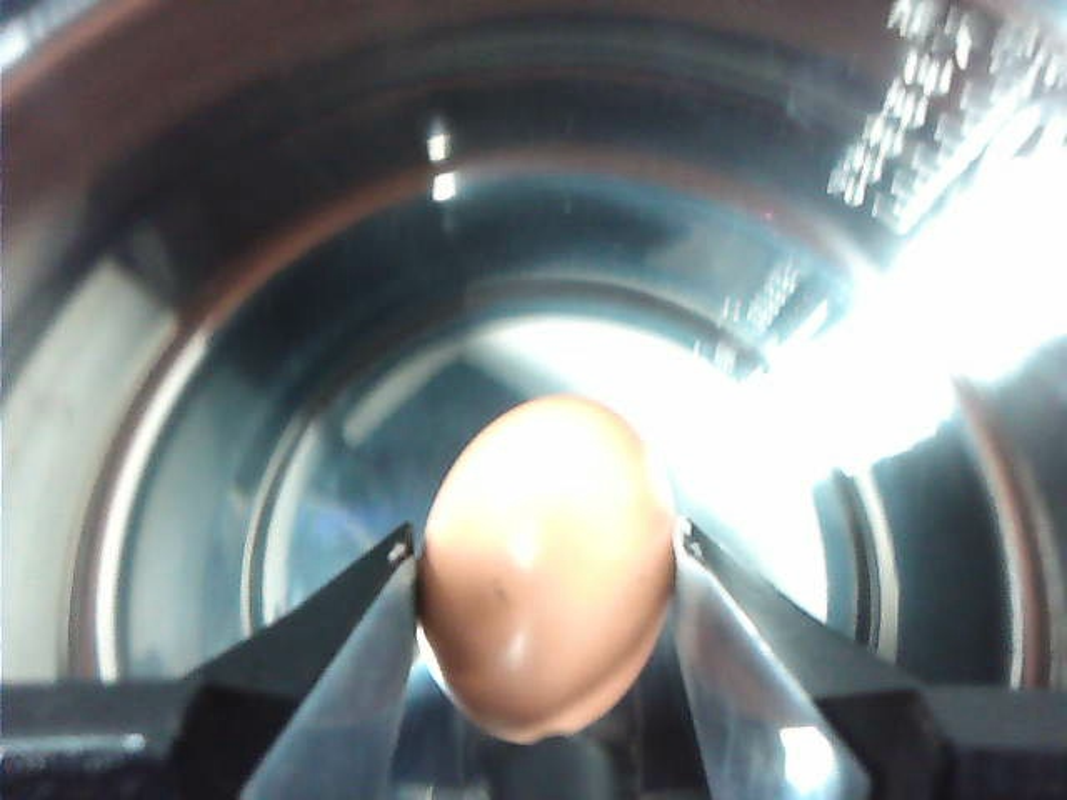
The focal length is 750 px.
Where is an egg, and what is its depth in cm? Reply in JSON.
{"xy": [546, 565], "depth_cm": 10.7}
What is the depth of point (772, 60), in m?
0.145
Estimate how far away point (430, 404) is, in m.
0.194
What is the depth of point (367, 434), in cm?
19.2
